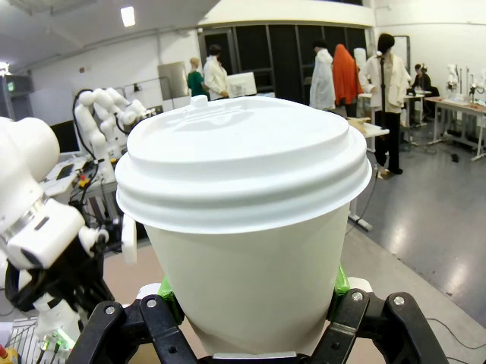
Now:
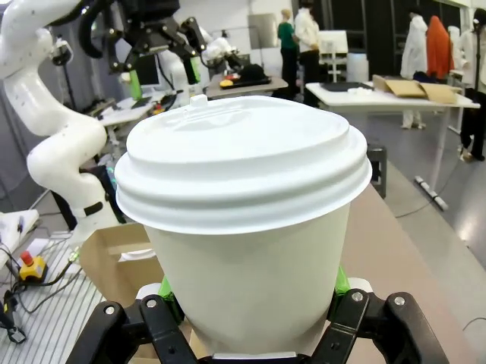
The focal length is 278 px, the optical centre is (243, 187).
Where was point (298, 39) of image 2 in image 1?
[207, 88]
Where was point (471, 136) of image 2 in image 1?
[386, 153]
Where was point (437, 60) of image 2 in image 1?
[345, 86]
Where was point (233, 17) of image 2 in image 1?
[144, 69]
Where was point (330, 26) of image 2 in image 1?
[238, 69]
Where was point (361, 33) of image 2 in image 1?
[269, 70]
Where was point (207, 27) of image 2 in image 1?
[120, 83]
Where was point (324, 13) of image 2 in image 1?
[232, 56]
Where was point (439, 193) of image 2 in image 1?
[361, 216]
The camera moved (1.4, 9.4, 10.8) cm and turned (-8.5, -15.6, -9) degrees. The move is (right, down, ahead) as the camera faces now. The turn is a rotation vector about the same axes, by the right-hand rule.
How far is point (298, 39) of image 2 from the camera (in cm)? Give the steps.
Match in image 1: (207, 88)
Lens distortion: too large to triangulate
Estimated depth ~ 358.5 cm
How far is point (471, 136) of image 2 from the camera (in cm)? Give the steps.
Match in image 1: (386, 153)
Lens distortion: too large to triangulate
Estimated depth ~ 247.4 cm
